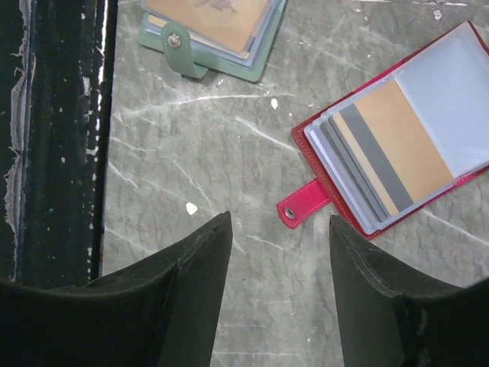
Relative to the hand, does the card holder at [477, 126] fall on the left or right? right
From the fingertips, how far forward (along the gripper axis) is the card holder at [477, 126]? 10 cm
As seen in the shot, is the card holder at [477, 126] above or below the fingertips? above
